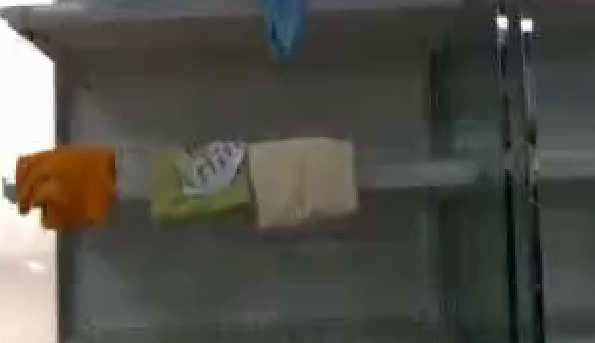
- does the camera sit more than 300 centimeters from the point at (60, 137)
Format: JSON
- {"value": false}
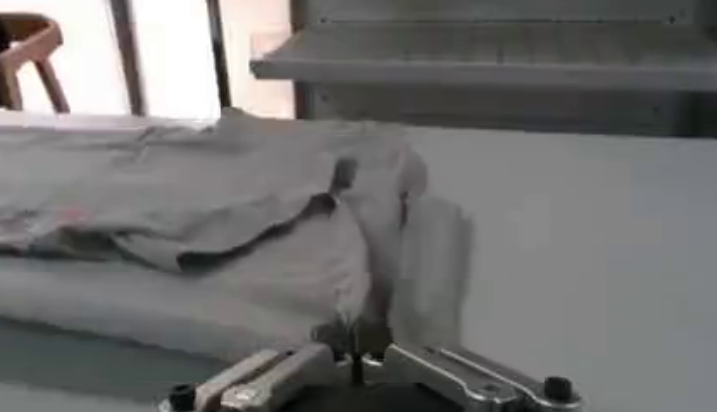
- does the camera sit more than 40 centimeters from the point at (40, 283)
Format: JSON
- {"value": false}
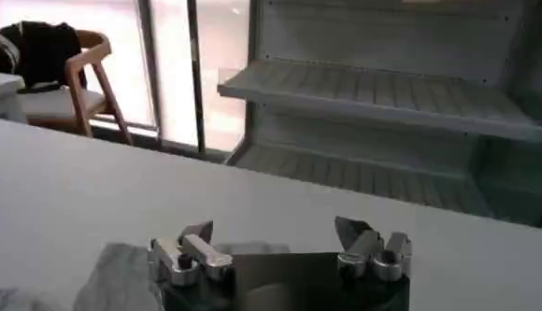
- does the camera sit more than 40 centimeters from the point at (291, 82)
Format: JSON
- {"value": true}
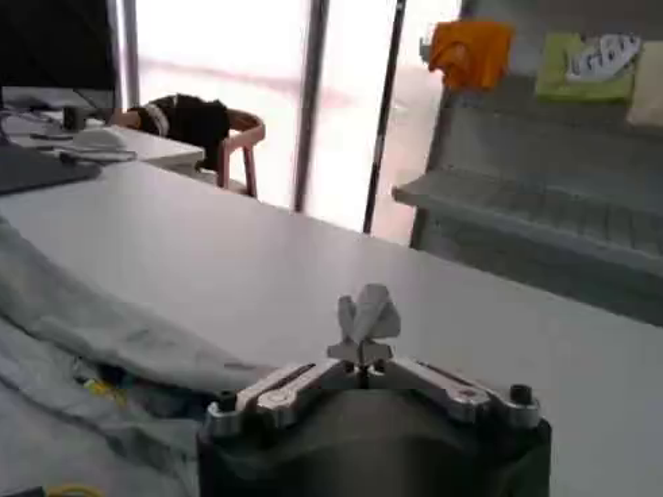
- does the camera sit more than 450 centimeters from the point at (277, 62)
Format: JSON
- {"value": false}
